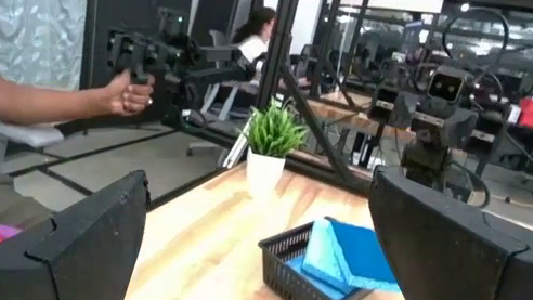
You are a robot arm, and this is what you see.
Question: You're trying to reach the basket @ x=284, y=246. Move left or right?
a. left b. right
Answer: b. right

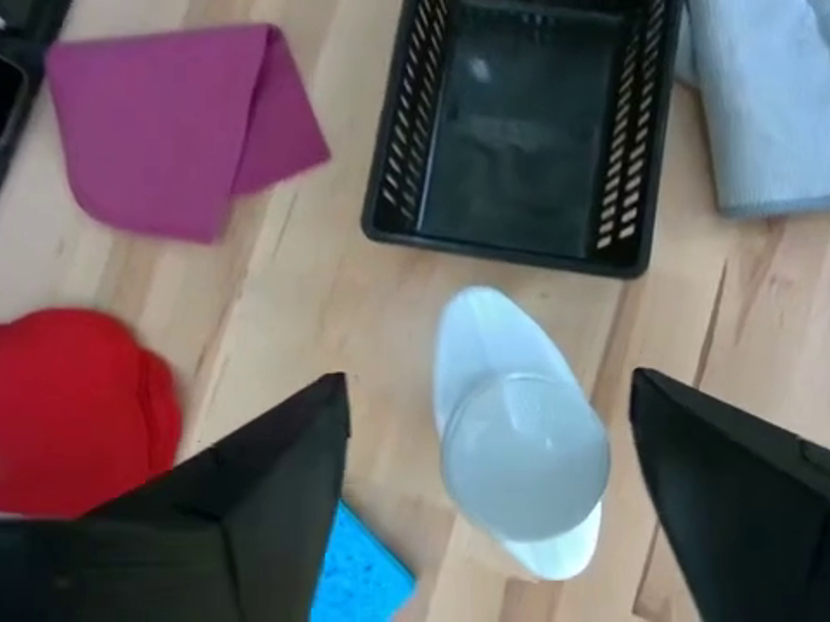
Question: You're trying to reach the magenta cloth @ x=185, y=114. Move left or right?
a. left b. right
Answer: a. left

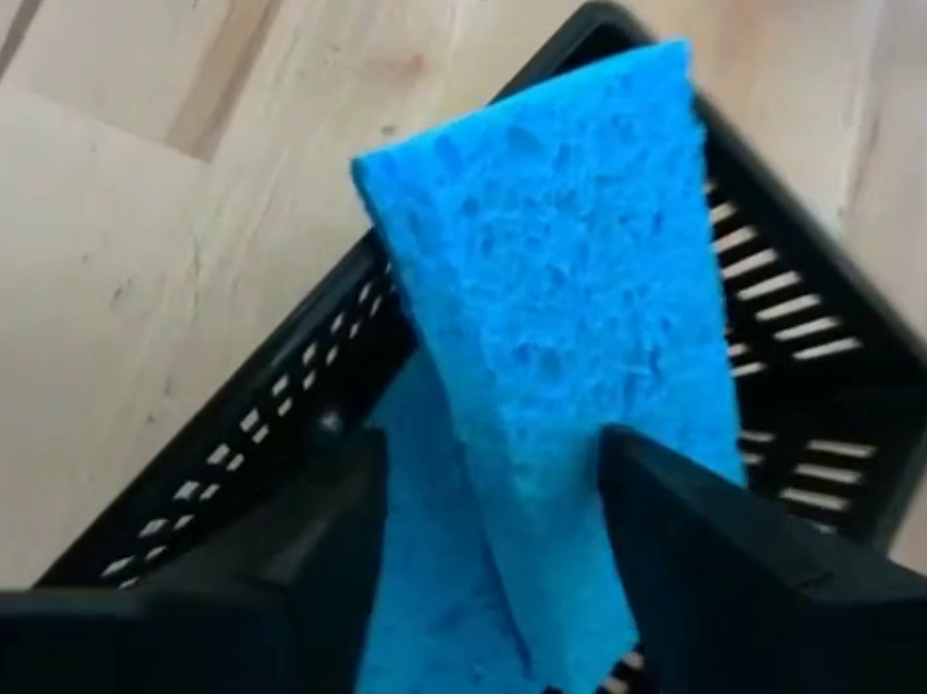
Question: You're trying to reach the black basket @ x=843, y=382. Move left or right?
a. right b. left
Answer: a. right

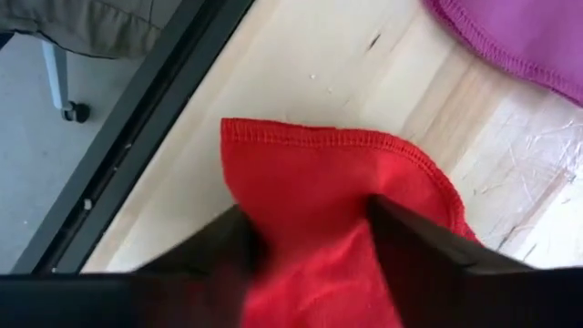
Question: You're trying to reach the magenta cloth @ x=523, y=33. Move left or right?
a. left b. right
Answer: b. right

